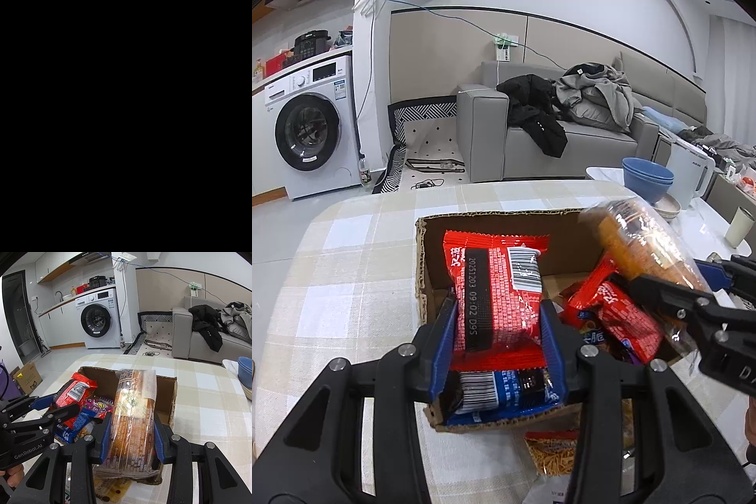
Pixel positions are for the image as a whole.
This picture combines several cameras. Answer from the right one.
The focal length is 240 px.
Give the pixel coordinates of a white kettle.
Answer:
(689, 171)

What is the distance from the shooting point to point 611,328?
0.556 ft

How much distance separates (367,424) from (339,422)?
0.197 m

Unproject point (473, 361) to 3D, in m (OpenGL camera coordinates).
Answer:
(-0.015, -0.054, -0.110)

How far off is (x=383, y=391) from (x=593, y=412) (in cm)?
5.9

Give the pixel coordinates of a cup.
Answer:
(740, 227)

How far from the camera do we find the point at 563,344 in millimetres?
85

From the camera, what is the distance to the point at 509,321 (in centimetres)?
11.1

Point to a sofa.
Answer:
[595,152]

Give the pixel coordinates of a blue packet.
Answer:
(501, 392)

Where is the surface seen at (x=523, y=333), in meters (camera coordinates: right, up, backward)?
(0.009, -0.039, -0.110)

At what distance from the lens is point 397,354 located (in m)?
0.071

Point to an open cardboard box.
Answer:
(501,217)

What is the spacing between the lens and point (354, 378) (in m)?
0.062

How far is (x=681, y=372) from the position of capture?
0.221 meters

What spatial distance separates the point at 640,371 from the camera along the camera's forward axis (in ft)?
0.233

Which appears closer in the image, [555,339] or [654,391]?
[654,391]

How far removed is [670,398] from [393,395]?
0.088 meters

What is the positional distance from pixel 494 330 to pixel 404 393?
0.057m

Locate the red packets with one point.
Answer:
[621, 314]

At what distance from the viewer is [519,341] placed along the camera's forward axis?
0.112m

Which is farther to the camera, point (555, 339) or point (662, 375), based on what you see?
point (555, 339)
